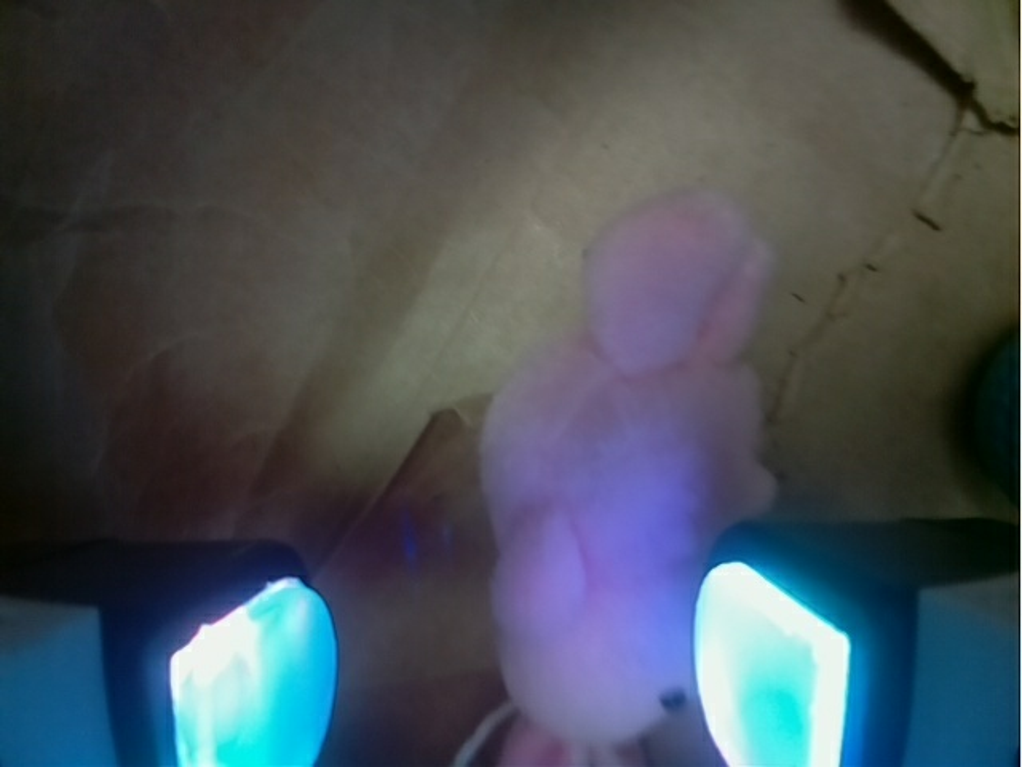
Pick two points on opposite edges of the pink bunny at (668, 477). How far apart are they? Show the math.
Real size ≈ 5.4 cm
Edge pixels: (483, 481), (770, 476)
Apparent size = √((770 - 483)² + (481 - 476)²) = 287 px
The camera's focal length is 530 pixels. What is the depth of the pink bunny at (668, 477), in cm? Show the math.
Distance = focal length · real size / apparent size = 530 · 5.4 / 287 = 10.0 cm
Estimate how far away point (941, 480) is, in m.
0.095
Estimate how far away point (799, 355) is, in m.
0.096
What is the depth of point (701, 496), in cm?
9.5
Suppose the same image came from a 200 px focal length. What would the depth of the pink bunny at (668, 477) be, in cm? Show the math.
Distance = focal length · real size / apparent size = 200 · 5.4 / 287 = 3.8 cm
